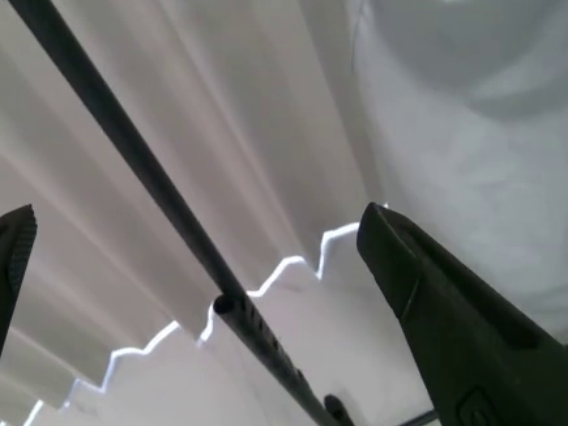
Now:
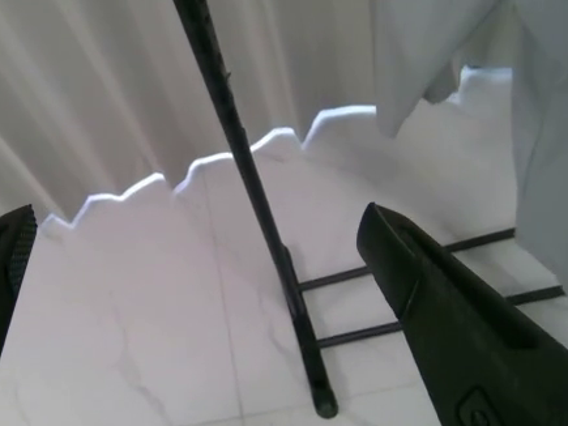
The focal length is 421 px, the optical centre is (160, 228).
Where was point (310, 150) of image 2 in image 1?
[325, 276]
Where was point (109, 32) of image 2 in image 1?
[110, 216]
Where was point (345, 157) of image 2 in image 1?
[361, 279]
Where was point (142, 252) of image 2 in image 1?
[183, 416]
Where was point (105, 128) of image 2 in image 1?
[118, 294]
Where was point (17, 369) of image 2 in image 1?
out of view
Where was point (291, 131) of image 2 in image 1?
[301, 259]
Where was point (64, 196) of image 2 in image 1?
[87, 362]
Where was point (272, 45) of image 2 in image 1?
[267, 192]
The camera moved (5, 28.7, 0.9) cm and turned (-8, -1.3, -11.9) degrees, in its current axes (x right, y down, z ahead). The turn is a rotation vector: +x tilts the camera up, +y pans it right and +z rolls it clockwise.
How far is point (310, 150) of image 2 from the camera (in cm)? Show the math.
Match in image 1: (325, 276)
Lens distortion: small
Without the rotation = (325, 276) rotated by (8, 1.3, 11.9) degrees = (327, 251)
Shift in y = 251 − 150 = 101 px
Pixels from centre = 251 − 228 = 23 px
Depth = (focal length × move down − pixels from centre × move ahead) / shift = (421 × 28.7 − 23 × 0.9) / 101 = (12082.7 − 20.7) / 101 = 12062 / 101 = 119.4 cm
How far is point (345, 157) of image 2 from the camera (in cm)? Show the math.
Match in image 1: (361, 279)
Lens distortion: small
Without the rotation = (361, 279) rotated by (8, 1.3, 11.9) degrees = (361, 262)
Shift in y = 262 − 157 = 105 px
Pixels from centre = 262 − 228 = 34 px
Depth = (focal length × move down − pixels from centre × move ahead) / shift = (421 × 28.7 − 34 × 0.9) / 105 = (12082.7 − 30.6) / 105 = 12052.1 / 105 = 114.8 cm
